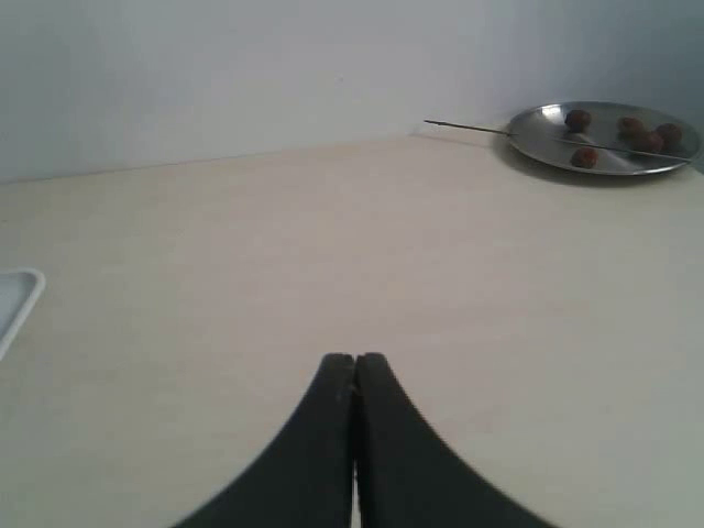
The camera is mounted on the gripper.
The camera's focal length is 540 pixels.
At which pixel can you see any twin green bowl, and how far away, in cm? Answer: I don't see any twin green bowl in this image.
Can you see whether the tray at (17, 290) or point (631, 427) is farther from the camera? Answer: Depth comparison of the tray at (17, 290) and point (631, 427): the farther is the tray at (17, 290).
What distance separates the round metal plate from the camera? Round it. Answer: The estimated depth of the round metal plate from the camera is 62 cm.
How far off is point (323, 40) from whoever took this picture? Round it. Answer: In this image, the depth of point (323, 40) is roughly 58 cm.
